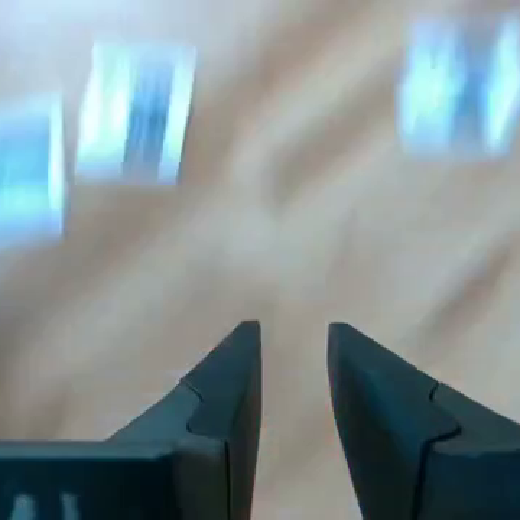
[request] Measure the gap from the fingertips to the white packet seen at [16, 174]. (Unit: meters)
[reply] 0.210
